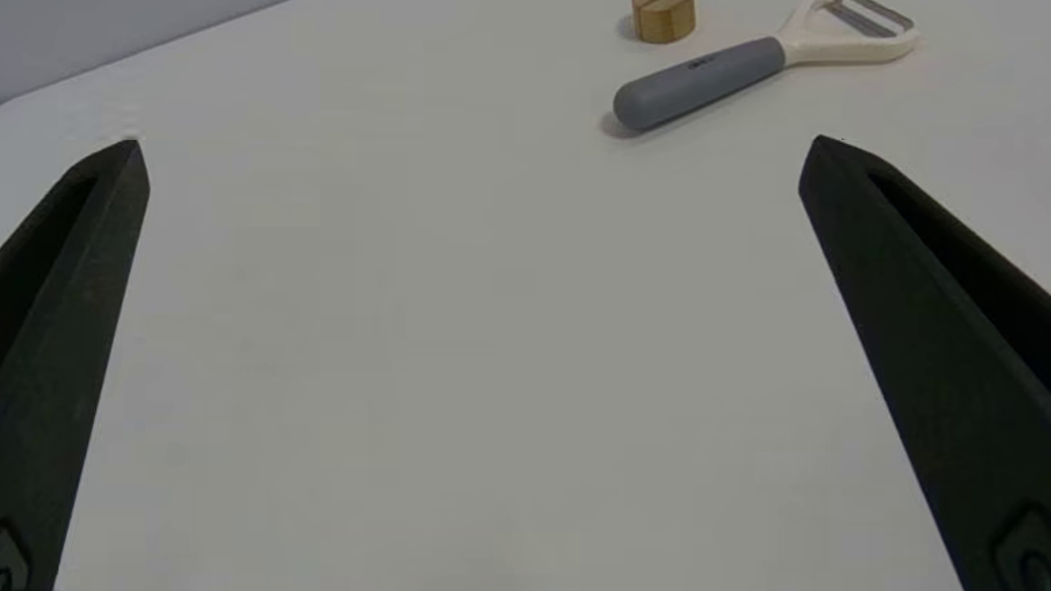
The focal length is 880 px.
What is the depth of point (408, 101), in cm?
50.9
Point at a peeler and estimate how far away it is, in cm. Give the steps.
Location: (657, 97)
Endpoints: (616, 93), (900, 13)
Span in the image = sqrt((900 - 616)**2 + (93 - 13)**2) = 295 px
Actual span ~ 15.0 cm
Depth = focal length * actual span / span in the image = 880 * 15.0 / 295 = 44.7 cm
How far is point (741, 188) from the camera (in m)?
0.384
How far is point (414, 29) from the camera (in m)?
0.565
